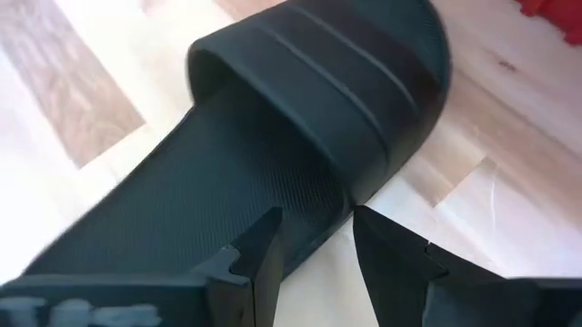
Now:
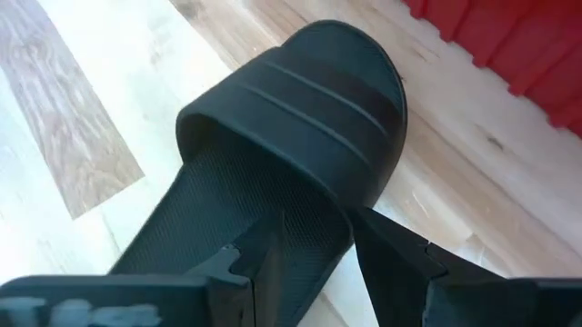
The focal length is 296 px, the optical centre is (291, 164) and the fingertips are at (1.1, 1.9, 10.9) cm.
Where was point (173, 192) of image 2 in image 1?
[175, 135]
